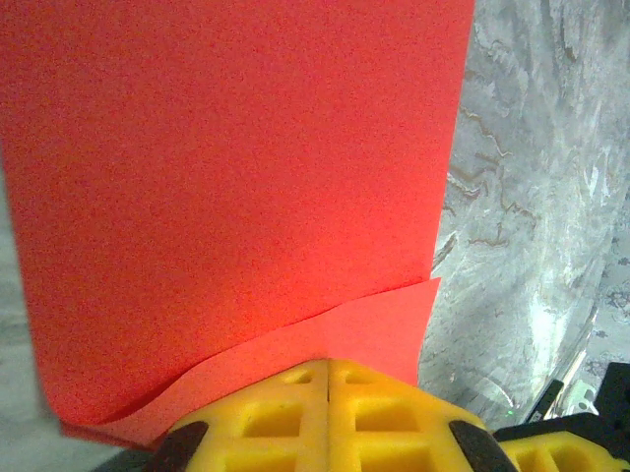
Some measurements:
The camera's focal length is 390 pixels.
Seen from the camera, the spot at (x=389, y=424) lies at a depth of 7 cm.
Measured point to point, the spot at (x=266, y=94) and the spot at (x=577, y=151) are 23 cm apart.
Measured from the camera, the farther of the spot at (x=390, y=168) and the spot at (x=120, y=434) is the spot at (x=390, y=168).
The camera is separated from the spot at (x=23, y=206) by 4 cm.
In camera coordinates, the spot at (x=194, y=270) has a depth of 6 cm.
The spot at (x=23, y=206) and the spot at (x=390, y=168) are 7 cm apart.
